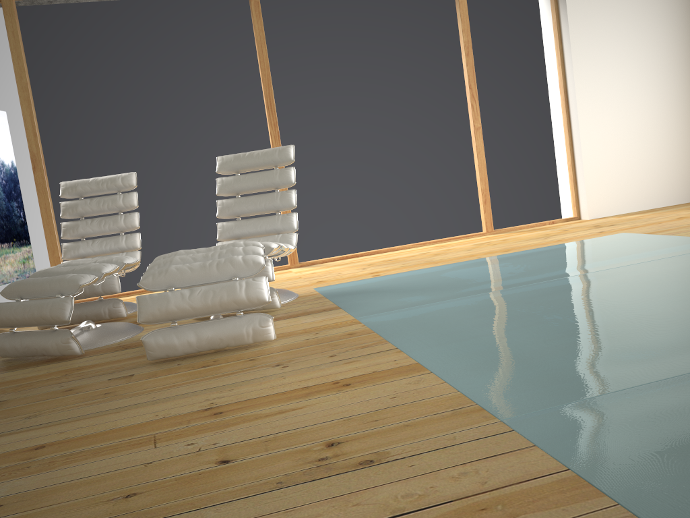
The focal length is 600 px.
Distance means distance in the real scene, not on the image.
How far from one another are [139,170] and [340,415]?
374 cm

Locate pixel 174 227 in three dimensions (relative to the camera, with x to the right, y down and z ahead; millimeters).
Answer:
(-1413, -111, 4961)

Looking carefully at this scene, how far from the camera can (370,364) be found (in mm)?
2135

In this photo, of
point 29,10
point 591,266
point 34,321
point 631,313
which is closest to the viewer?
point 631,313

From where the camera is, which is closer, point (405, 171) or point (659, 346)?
point (659, 346)

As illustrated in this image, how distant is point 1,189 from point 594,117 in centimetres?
2820

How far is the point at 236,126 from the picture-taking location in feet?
16.5

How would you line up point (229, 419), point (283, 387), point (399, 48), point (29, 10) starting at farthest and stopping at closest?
point (399, 48) > point (29, 10) > point (283, 387) > point (229, 419)

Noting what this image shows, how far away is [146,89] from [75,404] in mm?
3314

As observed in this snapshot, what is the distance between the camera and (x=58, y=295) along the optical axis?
2.95m

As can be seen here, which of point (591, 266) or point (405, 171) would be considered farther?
point (405, 171)

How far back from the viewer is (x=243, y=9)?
4996mm

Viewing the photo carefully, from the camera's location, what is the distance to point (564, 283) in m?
3.03

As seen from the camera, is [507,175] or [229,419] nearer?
[229,419]

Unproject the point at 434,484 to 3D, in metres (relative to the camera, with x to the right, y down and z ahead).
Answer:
(0.19, 0.51, 1.25)

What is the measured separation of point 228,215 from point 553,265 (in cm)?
211

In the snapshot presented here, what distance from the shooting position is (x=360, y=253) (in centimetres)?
534

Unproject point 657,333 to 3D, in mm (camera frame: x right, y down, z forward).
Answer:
(1060, 314, 2027)

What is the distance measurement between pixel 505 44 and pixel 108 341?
4.37 metres

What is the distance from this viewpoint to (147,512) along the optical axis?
4.27 ft

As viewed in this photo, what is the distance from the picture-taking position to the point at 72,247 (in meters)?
4.29

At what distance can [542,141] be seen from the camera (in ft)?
18.8

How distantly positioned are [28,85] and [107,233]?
137cm
